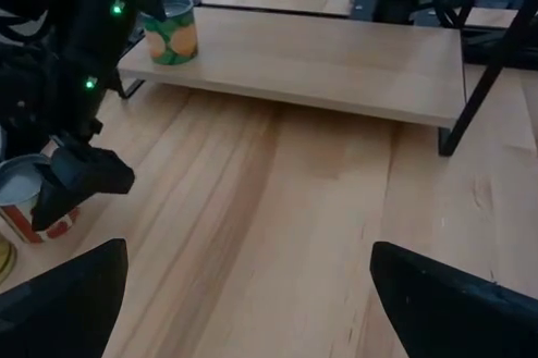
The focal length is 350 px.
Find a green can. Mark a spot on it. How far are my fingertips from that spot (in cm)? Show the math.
Where the fingertips would meet: pixel (258, 261), depth ≈ 11.0 cm
Green can: pixel (171, 34), depth ≈ 41.7 cm
Ahead = object depth - fingertip depth = 41.7 - 11.0 = 30.7 cm
Right of the fingertips ≈ -7.4 cm
Down from the fingertips ≈ -21.6 cm
Distance = √(ahead² + right² + down²) = √(30.7² + (-7.4)² + (-21.6)²) = 38.3 cm
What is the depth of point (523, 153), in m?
0.362
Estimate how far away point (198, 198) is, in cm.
35.6
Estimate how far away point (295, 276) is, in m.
0.293
